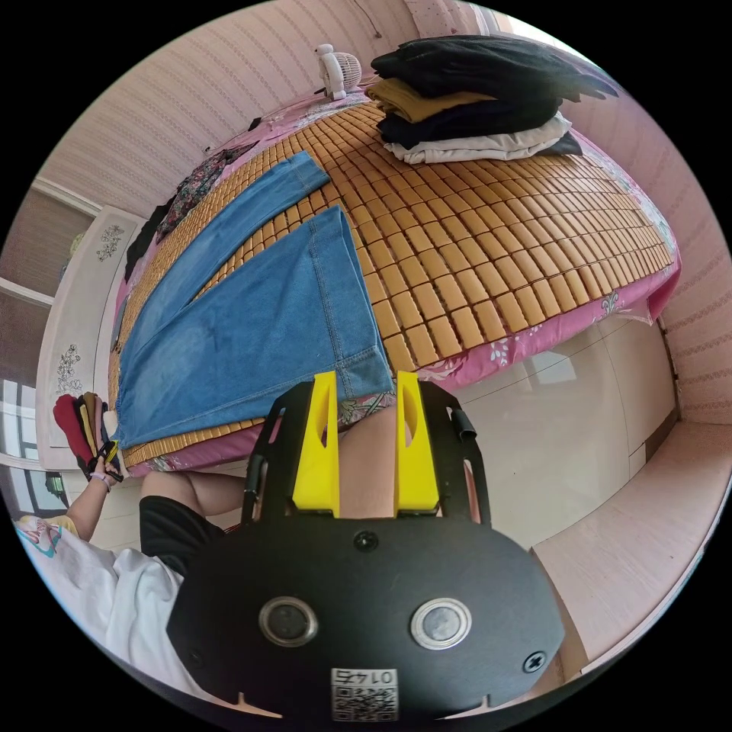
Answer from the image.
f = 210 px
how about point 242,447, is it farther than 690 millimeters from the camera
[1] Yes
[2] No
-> 2
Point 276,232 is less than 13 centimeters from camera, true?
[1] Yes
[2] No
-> 2
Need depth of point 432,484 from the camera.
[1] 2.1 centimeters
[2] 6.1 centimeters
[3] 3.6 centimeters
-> 2
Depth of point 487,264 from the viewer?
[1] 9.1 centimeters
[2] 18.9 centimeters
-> 2
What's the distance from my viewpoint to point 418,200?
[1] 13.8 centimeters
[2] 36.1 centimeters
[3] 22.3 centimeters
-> 3
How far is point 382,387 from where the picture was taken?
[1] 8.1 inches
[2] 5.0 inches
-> 1
